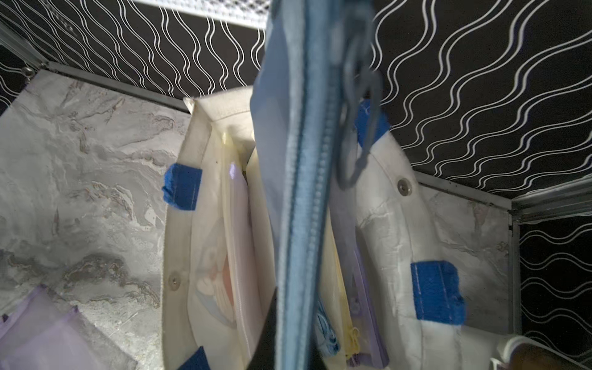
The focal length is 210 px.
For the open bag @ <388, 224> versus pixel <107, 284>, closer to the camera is the open bag @ <388, 224>.
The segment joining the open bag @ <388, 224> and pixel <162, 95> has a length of 554 mm.
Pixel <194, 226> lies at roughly 187 mm from the camera.
